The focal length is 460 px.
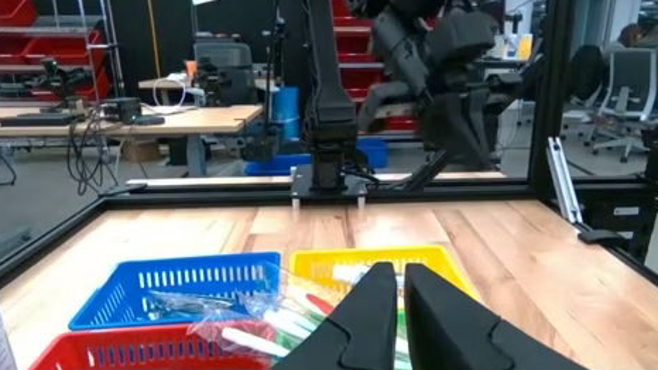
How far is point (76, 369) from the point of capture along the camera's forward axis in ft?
1.05

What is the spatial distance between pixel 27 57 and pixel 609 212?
362.8 centimetres

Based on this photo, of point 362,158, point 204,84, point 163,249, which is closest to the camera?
point 163,249

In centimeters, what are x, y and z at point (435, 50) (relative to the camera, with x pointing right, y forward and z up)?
(10.2, 43.8, 12.9)

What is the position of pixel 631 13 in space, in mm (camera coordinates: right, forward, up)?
(2501, 3655, 1420)

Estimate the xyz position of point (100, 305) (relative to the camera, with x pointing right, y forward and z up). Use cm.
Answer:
(-18.5, 37.9, -9.9)

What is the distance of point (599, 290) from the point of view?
1.516 ft

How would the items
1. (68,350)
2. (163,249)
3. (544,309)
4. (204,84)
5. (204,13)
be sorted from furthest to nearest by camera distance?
(204,13)
(204,84)
(163,249)
(544,309)
(68,350)

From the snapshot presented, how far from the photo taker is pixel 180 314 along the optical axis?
414mm

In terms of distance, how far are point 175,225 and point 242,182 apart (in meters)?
0.17

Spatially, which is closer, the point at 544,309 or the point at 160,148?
the point at 544,309

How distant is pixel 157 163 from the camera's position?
3.14 metres

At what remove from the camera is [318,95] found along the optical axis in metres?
0.71

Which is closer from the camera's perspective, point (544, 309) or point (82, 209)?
point (544, 309)

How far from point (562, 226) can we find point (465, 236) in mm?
155

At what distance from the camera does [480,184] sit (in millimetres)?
795

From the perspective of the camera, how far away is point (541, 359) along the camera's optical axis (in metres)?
0.06

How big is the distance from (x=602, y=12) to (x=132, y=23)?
362.4cm

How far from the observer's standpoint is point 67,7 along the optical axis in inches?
129.54

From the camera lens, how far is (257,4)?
3.32 m

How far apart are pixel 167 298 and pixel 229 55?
2.54m

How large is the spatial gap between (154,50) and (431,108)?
330.4cm

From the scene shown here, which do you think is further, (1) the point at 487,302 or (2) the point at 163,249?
(2) the point at 163,249
